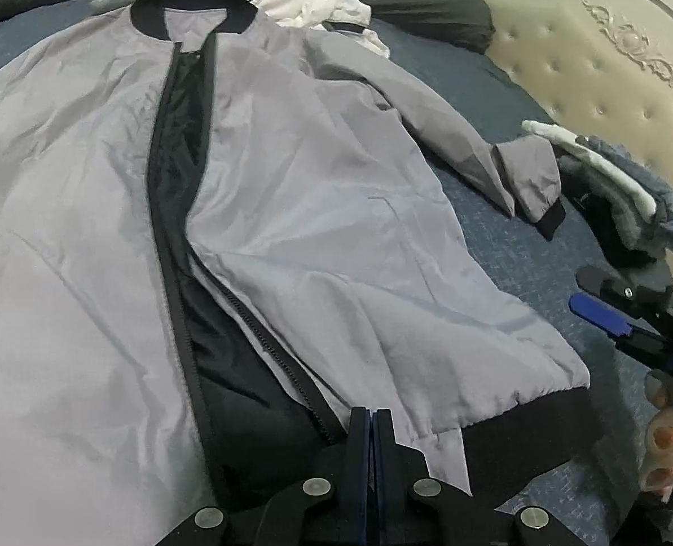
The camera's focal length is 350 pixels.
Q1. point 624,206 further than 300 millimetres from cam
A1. yes

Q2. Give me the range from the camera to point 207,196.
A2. The depth is 222 millimetres.

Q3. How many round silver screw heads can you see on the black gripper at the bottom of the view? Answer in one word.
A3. Four

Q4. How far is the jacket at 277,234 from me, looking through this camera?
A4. The camera is 231 millimetres from the jacket at 277,234.

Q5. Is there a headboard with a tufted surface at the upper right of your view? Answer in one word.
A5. Yes

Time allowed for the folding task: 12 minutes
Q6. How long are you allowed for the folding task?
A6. 12 minutes

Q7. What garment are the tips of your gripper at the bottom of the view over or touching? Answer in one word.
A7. Jacket

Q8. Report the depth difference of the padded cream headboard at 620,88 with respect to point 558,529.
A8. Estimated 582 millimetres.

